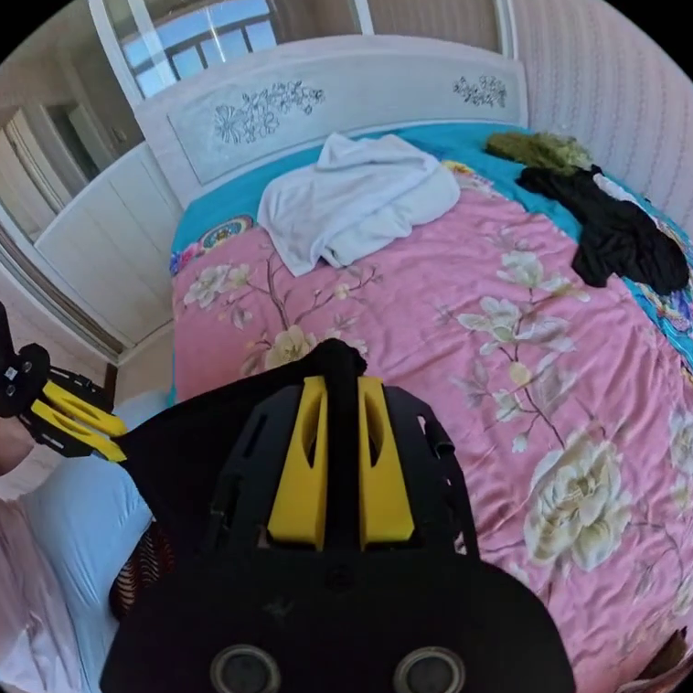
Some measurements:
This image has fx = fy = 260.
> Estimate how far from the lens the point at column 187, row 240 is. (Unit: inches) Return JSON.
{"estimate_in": 26.0}
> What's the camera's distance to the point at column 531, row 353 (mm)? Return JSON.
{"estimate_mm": 287}
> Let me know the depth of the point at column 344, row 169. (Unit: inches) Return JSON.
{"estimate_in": 16.3}
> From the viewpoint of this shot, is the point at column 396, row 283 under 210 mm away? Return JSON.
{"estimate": false}
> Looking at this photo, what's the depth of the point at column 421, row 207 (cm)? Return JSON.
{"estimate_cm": 39.8}
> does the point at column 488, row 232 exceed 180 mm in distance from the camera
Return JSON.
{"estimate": true}
